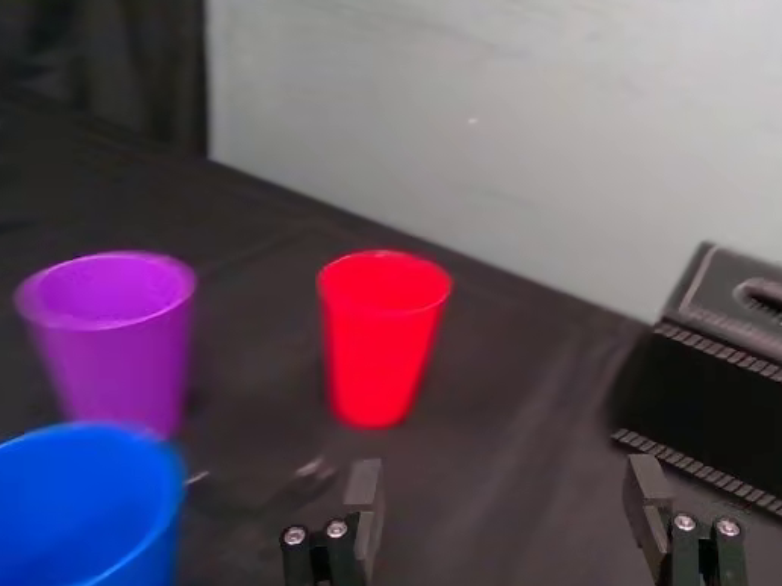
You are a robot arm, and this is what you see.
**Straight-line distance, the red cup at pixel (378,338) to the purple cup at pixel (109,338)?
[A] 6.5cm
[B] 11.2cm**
B

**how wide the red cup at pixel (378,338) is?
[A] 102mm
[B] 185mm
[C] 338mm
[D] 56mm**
D

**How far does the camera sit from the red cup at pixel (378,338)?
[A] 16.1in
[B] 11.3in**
B

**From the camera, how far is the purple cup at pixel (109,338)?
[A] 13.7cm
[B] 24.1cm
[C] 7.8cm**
B

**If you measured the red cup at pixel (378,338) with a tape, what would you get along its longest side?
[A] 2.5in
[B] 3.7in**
B

